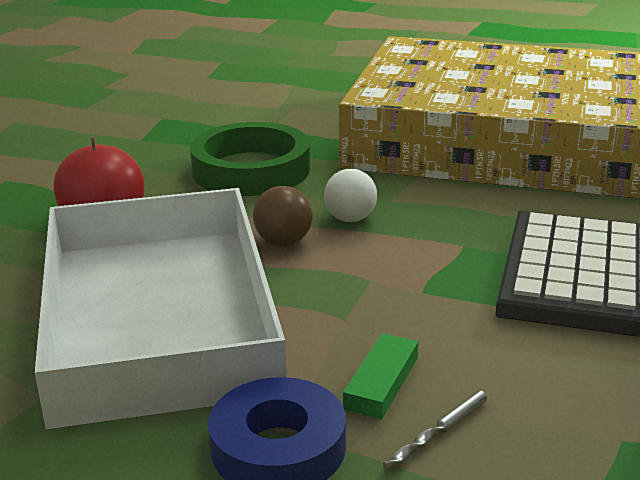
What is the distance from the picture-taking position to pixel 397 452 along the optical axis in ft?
1.616

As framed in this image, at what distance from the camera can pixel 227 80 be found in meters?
1.014

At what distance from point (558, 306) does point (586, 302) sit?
1.8 cm

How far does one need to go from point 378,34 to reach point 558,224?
532mm

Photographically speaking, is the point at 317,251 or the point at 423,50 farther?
the point at 423,50

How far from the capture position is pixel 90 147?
0.708 meters

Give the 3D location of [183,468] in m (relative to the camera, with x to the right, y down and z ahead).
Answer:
(-0.070, 0.117, 0.493)

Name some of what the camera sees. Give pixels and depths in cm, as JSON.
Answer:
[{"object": "block", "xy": [380, 376], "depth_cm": 53.8}]

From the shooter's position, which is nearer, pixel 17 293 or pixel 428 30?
pixel 17 293

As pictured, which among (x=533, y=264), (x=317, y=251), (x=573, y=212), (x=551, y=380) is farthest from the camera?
(x=573, y=212)

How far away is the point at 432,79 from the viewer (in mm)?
833

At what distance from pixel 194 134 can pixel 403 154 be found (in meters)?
0.208

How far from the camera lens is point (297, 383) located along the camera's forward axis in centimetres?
52.2

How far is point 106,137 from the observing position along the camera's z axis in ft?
2.895

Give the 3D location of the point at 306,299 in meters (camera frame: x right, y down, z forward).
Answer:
(-0.009, 0.039, 0.633)

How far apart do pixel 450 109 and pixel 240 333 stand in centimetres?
28.3

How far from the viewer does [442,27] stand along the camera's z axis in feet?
3.842

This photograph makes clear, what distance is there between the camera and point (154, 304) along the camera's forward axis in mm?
625
